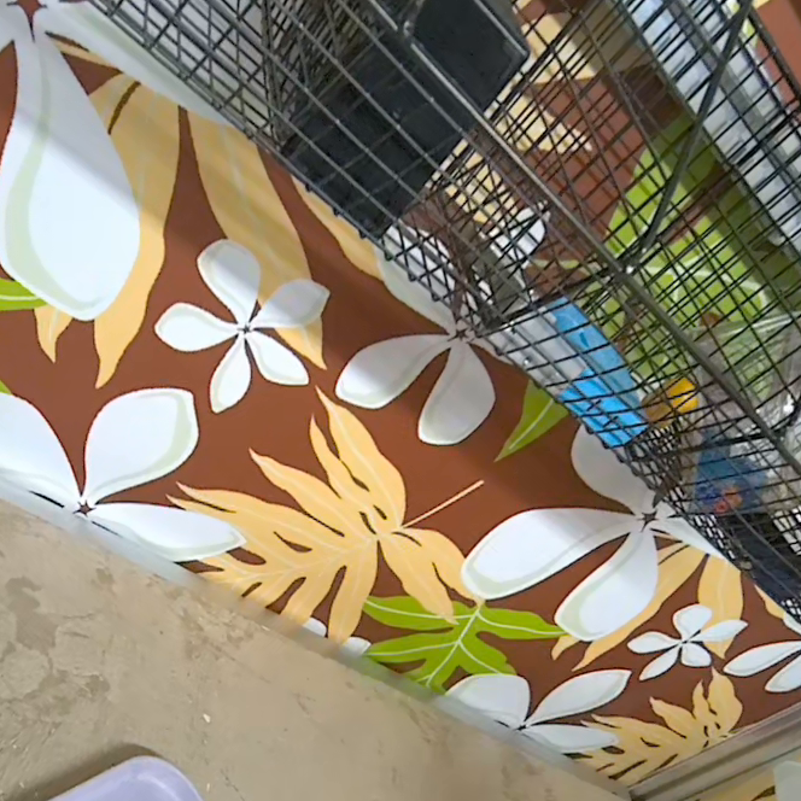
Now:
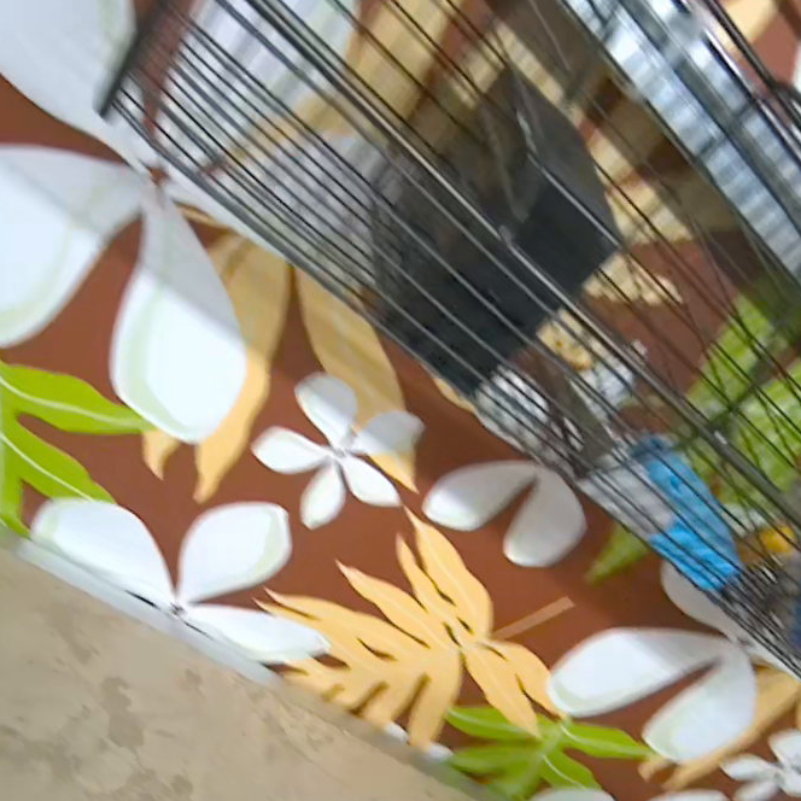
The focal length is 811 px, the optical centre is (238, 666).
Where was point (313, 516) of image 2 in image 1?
[220, 401]
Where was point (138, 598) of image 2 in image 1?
[41, 498]
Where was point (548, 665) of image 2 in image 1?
[462, 550]
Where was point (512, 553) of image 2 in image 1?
[425, 433]
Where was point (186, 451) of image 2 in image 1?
[82, 331]
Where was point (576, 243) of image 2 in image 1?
[479, 52]
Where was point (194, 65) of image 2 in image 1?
out of view
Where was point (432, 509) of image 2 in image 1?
[343, 389]
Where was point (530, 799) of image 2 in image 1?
[447, 687]
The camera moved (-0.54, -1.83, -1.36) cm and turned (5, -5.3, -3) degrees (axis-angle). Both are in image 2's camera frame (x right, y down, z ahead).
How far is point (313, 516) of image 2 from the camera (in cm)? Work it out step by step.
Same point in image 1: (220, 401)
Lens distortion: small, but non-square pixels can throw off triangulation
Depth by eye ~ 52.9 cm
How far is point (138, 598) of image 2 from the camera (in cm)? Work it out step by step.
Same point in image 1: (41, 498)
Lens distortion: small, but non-square pixels can throw off triangulation
Depth by eye ~ 57.9 cm
